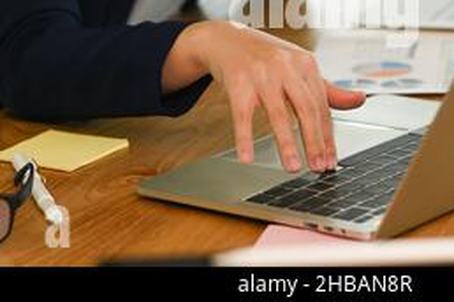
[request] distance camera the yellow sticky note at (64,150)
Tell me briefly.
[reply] Roughly 1.61 m.
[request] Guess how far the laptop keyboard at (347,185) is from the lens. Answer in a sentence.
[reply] I'd say 1.48 m.
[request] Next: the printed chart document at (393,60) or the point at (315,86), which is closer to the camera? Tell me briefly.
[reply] The point at (315,86), it seems.
